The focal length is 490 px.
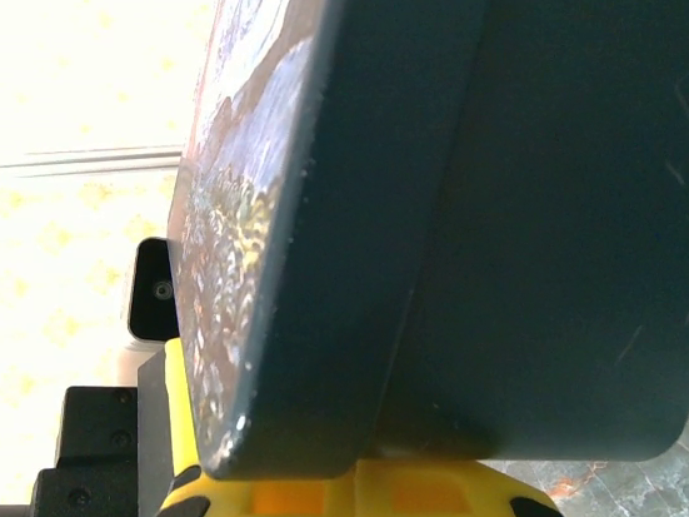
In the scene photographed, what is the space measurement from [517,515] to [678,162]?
4.9 centimetres

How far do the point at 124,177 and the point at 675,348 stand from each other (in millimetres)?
873

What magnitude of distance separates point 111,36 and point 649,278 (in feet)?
2.21

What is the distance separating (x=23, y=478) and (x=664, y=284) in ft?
2.65

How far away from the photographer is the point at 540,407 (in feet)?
0.22

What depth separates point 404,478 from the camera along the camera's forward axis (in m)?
0.07

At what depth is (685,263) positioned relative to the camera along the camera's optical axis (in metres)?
0.07

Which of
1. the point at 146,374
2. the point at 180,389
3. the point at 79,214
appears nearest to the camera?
the point at 180,389

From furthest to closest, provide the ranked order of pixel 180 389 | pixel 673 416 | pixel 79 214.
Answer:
pixel 79 214, pixel 180 389, pixel 673 416

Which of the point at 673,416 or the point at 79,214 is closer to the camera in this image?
the point at 673,416

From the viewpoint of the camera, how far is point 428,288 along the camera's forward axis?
56 millimetres

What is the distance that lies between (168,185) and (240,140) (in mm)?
825

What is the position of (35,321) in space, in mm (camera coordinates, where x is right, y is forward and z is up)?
(-450, 720, -91)

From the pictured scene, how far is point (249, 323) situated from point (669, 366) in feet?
0.21

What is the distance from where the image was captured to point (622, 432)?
73 mm

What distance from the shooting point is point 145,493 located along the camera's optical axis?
0.13 metres

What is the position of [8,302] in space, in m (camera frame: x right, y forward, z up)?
(-0.489, 0.719, -0.064)

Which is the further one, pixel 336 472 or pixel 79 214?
pixel 79 214

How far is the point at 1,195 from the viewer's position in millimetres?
763

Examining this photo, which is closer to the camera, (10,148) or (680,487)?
(680,487)

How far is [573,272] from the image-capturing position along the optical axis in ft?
0.20

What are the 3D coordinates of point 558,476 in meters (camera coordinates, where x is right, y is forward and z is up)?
(0.072, 0.162, -0.074)

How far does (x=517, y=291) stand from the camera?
0.06m
